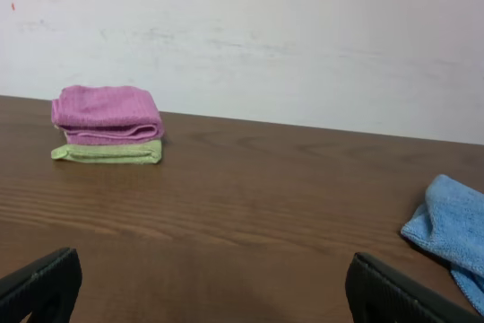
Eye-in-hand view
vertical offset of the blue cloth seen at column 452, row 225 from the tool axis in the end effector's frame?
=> Down by 5.7 in
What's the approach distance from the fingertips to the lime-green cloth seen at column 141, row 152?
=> 13.0 in
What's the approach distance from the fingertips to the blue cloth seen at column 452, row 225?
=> 8.0 in
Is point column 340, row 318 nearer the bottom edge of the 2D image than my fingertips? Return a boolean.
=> True
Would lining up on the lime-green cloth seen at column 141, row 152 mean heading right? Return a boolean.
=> False
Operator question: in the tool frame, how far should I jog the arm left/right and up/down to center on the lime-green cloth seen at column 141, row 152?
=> Left by 4.2 in, down by 4.3 in
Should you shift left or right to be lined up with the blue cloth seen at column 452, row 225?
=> Right
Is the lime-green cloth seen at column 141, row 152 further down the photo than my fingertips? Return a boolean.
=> False
